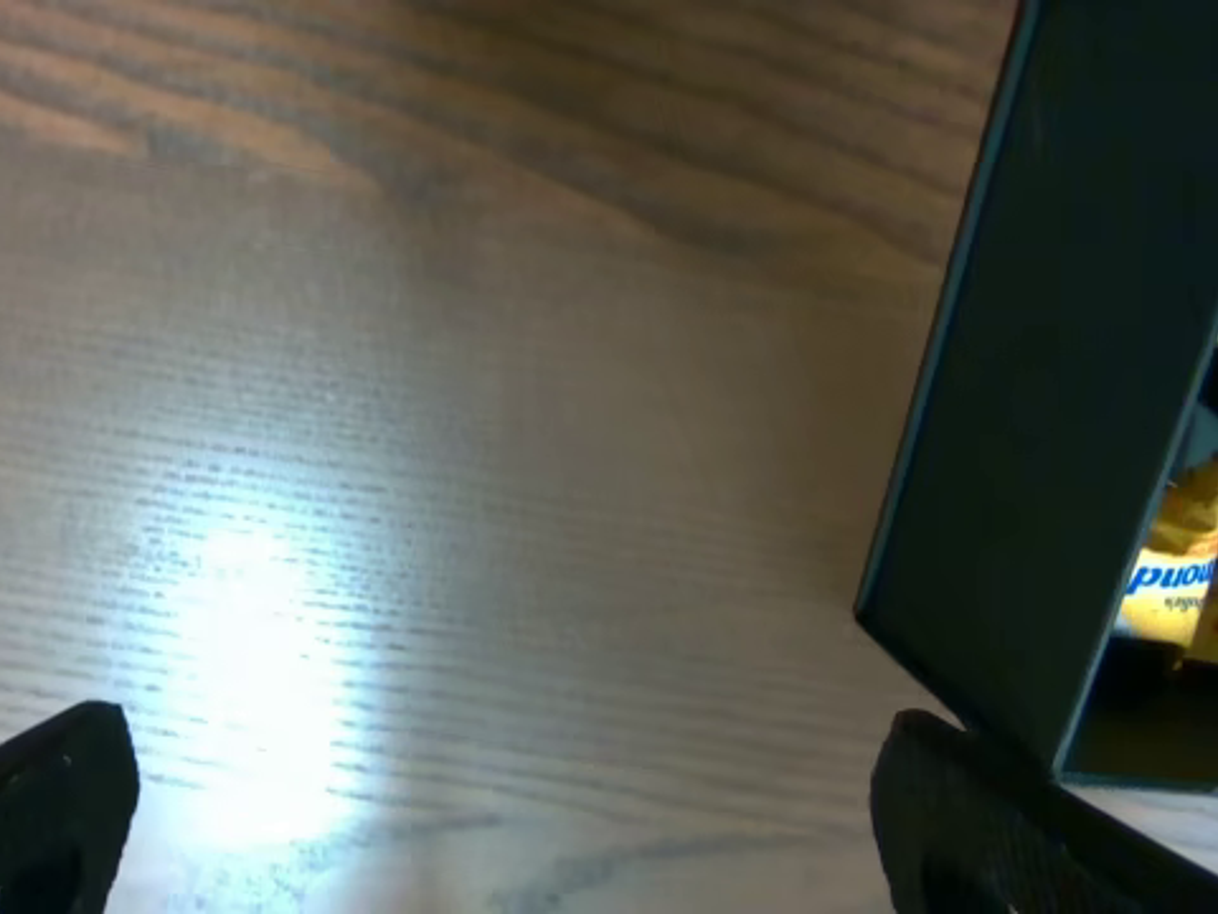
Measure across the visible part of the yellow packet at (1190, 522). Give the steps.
Real size ≈ 4.9 cm
Edges: (1150, 638), (1213, 458)
Size in the image = √((1213 − 1150)² + (638 − 458)²) = 191 px
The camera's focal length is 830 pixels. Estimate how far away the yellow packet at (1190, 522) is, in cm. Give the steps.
Distance from the camera = focal length × real size / size in the image = 830 × 4.9 / 191 = 21.3 cm
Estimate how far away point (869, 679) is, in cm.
26.1
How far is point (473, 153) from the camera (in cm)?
21.2
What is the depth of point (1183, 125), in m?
0.166
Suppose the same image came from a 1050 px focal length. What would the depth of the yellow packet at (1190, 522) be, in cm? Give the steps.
Distance from the camera = focal length × real size / size in the image = 1050 × 4.9 / 191 = 26.9 cm
